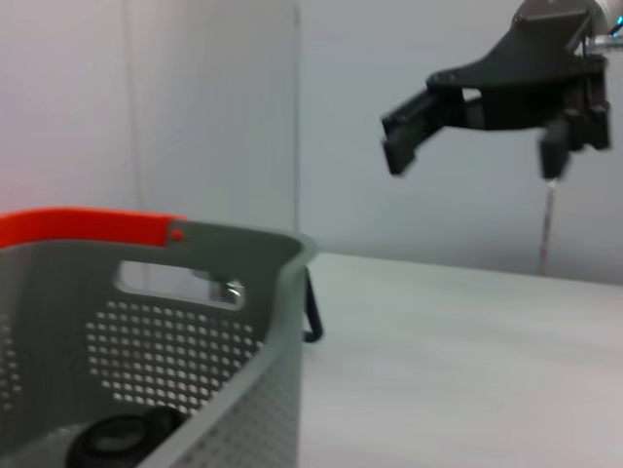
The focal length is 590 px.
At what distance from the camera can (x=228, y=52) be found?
75.6cm

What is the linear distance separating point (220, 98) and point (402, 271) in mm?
367

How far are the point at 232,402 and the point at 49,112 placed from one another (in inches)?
13.72

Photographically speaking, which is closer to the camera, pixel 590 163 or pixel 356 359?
pixel 356 359

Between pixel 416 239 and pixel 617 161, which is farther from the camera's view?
pixel 416 239

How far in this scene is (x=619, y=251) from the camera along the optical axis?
2.880 feet

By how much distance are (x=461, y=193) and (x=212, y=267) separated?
1.938 feet

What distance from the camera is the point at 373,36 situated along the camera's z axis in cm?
89.9

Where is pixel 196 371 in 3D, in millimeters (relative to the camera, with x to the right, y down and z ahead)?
(-83, 102, 455)

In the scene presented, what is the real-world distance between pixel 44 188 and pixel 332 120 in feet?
1.772

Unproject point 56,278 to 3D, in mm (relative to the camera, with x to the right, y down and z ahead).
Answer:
(-194, 31, 467)

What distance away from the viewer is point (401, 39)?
888 millimetres

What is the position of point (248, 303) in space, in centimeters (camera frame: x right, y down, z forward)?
(-4.0, 4.7, 42.3)

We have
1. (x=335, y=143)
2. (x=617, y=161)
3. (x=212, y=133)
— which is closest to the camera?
(x=212, y=133)

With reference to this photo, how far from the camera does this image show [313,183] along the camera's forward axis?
3.259 ft

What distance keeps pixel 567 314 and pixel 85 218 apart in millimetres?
575

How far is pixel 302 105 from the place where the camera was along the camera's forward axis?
3.155ft

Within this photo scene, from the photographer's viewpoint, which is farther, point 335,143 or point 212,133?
point 335,143

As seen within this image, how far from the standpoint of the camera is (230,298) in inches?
23.89

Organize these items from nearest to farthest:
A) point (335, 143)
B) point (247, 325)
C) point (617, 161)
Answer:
1. point (247, 325)
2. point (617, 161)
3. point (335, 143)

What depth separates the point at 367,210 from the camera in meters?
0.977

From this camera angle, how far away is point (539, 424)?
0.514 meters

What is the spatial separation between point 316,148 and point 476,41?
28.8cm
